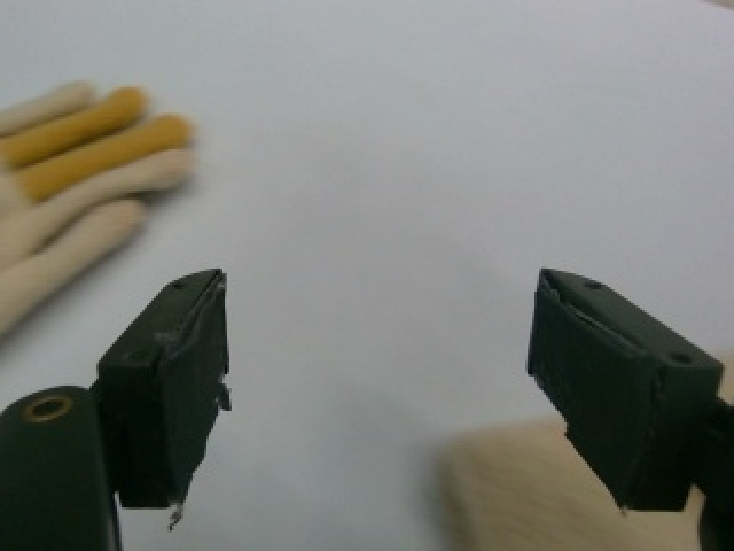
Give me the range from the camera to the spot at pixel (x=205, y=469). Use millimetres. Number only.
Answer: 145
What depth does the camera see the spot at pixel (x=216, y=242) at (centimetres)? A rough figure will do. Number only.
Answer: 19
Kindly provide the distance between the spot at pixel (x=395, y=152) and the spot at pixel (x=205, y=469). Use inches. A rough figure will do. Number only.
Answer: 6
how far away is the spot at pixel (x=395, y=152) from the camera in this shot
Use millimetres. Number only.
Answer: 215
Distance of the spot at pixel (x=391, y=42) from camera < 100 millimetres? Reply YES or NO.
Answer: NO
